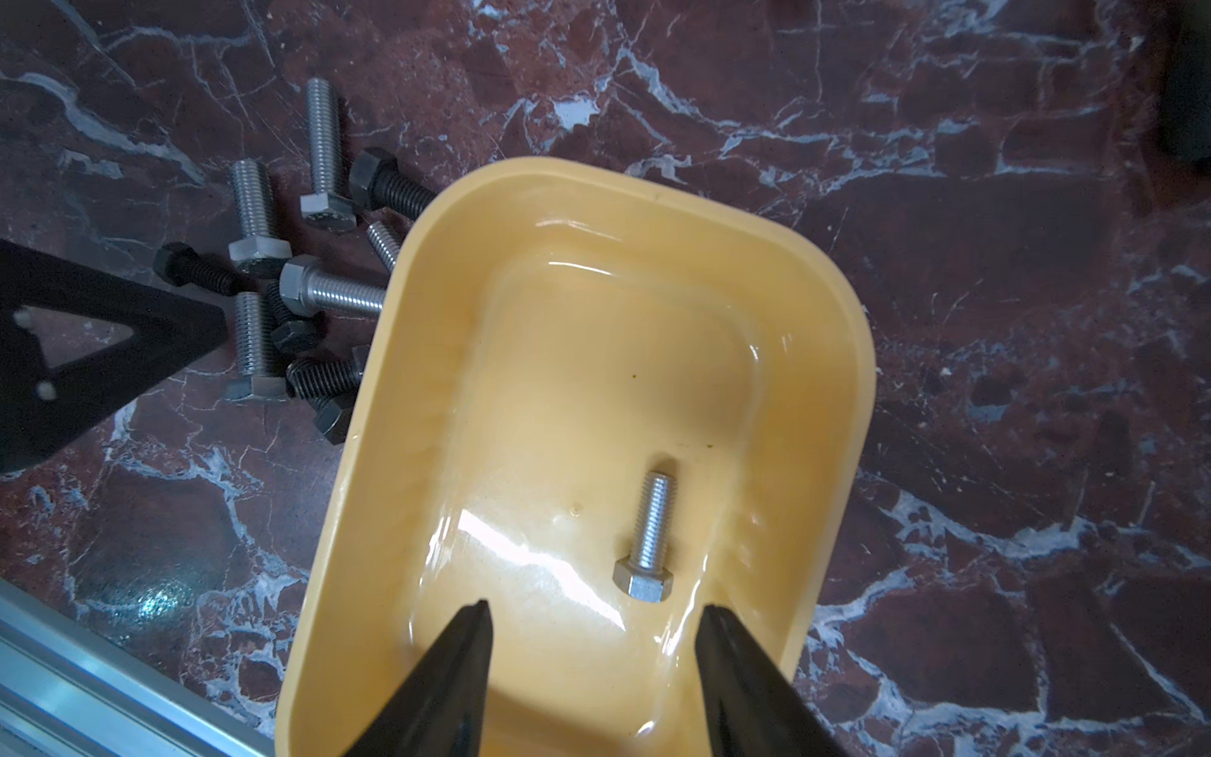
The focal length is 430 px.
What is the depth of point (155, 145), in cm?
22.0
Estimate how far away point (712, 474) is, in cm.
20.1
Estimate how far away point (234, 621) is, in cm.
22.1
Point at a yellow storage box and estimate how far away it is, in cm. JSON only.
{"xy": [591, 361], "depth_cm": 20.3}
